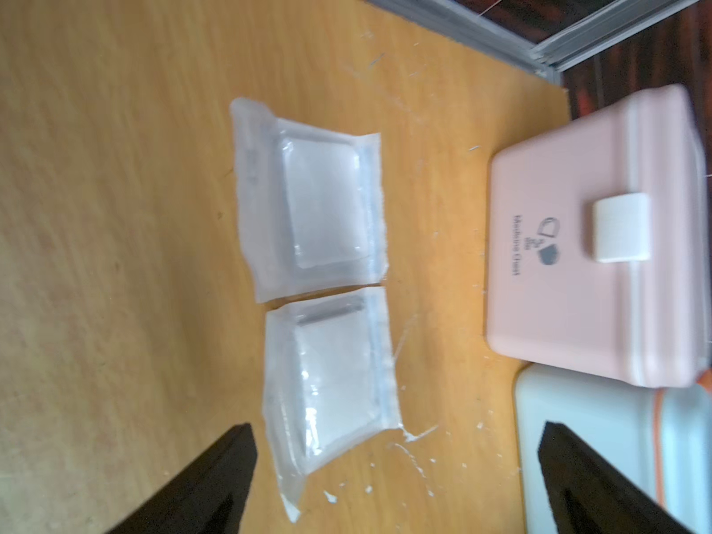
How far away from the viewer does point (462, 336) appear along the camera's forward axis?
279 mm

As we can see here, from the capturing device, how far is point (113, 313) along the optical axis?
144 mm

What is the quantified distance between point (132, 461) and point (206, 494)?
0.11 metres

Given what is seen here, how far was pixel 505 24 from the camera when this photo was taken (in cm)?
40.3

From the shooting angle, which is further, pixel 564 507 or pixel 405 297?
pixel 405 297

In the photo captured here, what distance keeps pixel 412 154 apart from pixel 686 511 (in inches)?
13.72

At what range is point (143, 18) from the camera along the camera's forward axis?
6.09 inches

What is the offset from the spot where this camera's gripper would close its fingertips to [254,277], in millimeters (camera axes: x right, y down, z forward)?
(-67, -46, 80)

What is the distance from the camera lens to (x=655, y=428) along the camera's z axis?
21.7cm

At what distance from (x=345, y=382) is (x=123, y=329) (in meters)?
0.12

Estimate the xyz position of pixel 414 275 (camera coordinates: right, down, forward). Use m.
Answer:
(0.051, 0.007, 0.247)

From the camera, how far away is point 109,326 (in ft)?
0.47

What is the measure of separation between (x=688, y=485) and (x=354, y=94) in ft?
1.26

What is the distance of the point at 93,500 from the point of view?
0.14 meters

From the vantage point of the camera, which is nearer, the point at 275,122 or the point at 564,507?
the point at 564,507

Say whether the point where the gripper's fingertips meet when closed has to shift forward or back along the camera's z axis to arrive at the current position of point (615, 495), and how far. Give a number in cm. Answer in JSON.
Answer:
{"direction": "back", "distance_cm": 2.8}

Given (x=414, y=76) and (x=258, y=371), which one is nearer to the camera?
(x=258, y=371)

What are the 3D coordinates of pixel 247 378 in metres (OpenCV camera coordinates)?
(-0.058, 0.057, 0.170)

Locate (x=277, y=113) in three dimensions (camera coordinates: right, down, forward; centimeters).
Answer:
(-4.6, -8.6, 18.8)

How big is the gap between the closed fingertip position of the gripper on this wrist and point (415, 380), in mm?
159

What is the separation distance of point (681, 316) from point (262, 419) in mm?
271

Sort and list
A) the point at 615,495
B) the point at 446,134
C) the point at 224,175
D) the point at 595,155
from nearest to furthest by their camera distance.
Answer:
the point at 615,495, the point at 224,175, the point at 595,155, the point at 446,134

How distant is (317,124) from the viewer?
0.20m

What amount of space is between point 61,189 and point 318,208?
111 millimetres

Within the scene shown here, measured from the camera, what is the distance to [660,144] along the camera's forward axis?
0.628 feet

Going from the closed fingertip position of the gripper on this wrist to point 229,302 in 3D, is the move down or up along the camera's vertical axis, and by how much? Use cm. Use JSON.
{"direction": "up", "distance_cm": 3.4}

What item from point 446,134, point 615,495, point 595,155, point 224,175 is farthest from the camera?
point 446,134
